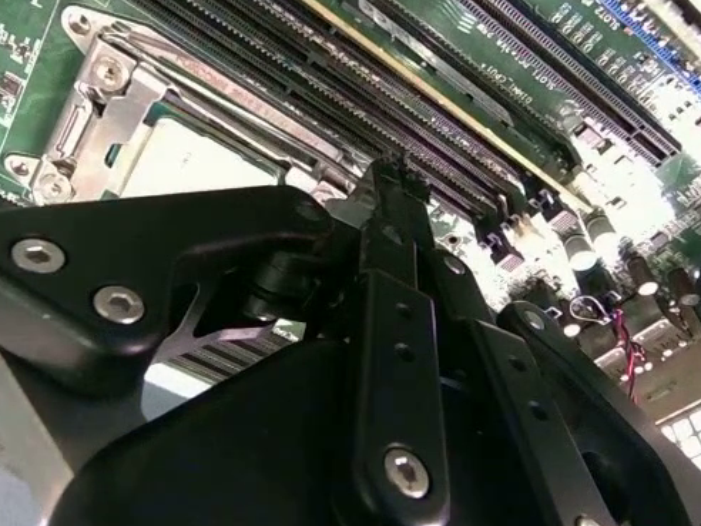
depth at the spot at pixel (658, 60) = 6 inches.
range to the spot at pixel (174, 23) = 5 inches.
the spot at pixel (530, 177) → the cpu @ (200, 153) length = 4 inches.
